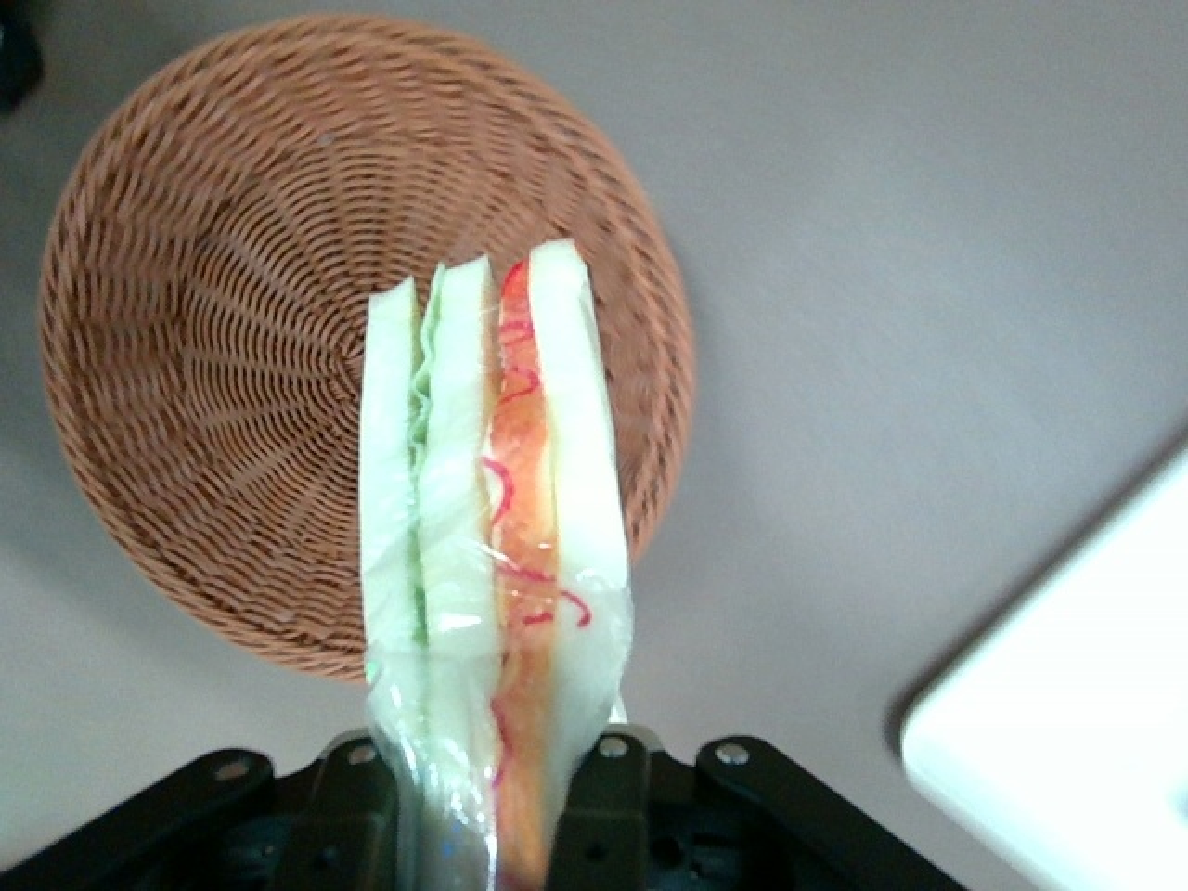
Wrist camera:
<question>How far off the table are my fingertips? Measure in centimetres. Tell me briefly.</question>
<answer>The fingertips are 21.8 cm off the table.</answer>
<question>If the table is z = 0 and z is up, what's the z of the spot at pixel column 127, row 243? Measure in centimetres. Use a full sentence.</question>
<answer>Measured up from the table, the spot at pixel column 127, row 243 is at 4.2 cm.</answer>
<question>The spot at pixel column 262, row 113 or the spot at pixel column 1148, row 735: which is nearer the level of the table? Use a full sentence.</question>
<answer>The one that's lower is the spot at pixel column 1148, row 735.</answer>
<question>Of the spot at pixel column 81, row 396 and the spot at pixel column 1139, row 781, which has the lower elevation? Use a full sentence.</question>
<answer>Of the spot at pixel column 81, row 396 and the spot at pixel column 1139, row 781, the spot at pixel column 1139, row 781 is lower.</answer>
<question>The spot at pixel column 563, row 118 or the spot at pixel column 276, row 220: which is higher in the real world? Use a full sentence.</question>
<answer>Of the spot at pixel column 563, row 118 and the spot at pixel column 276, row 220, the spot at pixel column 563, row 118 is higher.</answer>
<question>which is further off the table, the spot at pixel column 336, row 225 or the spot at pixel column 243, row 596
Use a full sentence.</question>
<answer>Of the spot at pixel column 336, row 225 and the spot at pixel column 243, row 596, the spot at pixel column 243, row 596 is higher.</answer>
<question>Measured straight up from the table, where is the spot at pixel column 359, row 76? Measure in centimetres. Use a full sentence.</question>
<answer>Measured up from the table, the spot at pixel column 359, row 76 is at 4.2 cm.</answer>
